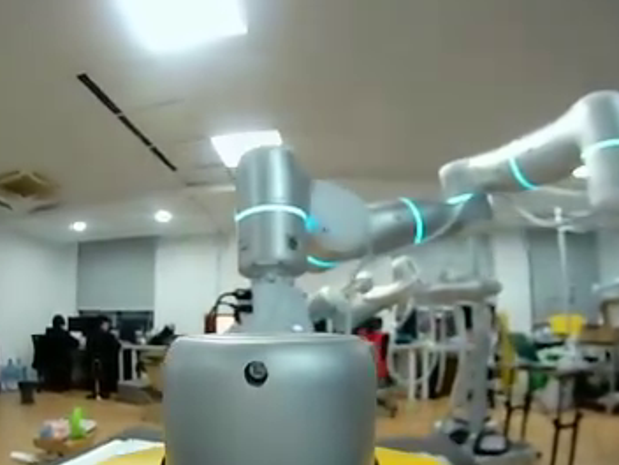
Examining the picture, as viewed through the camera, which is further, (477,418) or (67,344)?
(67,344)

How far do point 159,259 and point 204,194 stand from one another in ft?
5.17

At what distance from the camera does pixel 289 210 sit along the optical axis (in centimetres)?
49.3

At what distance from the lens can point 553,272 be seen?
4.06 metres

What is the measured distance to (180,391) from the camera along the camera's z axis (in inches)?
2.77

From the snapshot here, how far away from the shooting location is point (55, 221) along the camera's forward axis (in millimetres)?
4375

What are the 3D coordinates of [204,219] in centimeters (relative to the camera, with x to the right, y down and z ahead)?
(-142.7, -20.2, 499.2)

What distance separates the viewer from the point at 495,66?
2.16m

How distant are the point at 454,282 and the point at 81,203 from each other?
14.225 feet

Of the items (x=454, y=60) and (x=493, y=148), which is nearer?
(x=454, y=60)

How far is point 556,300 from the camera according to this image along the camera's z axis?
12.983ft

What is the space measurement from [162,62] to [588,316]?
5.21 meters

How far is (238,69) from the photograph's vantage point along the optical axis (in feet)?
7.57

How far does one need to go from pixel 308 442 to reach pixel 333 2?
7.099 ft

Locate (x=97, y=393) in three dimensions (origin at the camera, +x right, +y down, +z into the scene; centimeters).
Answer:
(-290.6, 213.2, 415.7)

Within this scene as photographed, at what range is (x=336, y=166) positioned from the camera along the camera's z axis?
12.513 feet

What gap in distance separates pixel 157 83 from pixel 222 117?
2.120ft

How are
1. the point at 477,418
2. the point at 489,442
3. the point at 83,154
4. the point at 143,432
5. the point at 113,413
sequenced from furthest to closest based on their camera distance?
the point at 113,413
the point at 83,154
the point at 477,418
the point at 489,442
the point at 143,432

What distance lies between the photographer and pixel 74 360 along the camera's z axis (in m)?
4.45

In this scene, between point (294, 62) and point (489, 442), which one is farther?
point (294, 62)

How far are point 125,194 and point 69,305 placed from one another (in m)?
2.55

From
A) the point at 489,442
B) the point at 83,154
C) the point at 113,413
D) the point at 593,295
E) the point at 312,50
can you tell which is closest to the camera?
the point at 489,442

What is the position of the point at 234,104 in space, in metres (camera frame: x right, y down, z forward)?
(-0.548, -0.992, 2.706)
